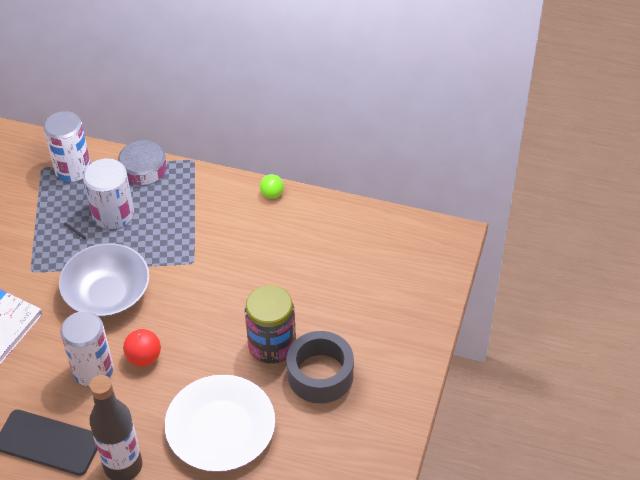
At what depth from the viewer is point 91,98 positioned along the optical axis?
9.048 feet

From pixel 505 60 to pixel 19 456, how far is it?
109.5 cm

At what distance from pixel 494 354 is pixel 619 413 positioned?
324mm

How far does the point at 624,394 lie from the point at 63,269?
1.485 meters

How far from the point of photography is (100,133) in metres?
2.843

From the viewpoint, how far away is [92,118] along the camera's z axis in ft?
9.219

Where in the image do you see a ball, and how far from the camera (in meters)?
(271, 186), 2.254 meters

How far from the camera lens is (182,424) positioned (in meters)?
1.992

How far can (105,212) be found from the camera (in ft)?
7.237

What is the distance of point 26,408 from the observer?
79.72 inches

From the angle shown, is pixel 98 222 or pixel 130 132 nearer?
pixel 98 222

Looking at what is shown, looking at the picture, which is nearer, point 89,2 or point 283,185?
point 283,185

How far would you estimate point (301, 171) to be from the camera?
8.992 ft

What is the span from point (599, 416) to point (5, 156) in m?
1.496

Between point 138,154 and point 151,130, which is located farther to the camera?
point 151,130

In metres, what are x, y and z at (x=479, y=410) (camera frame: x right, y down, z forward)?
(0.374, 0.400, 3.011)

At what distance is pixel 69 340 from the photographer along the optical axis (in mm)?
1957

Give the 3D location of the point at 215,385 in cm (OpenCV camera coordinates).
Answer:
(-16.5, 23.0, 202.9)
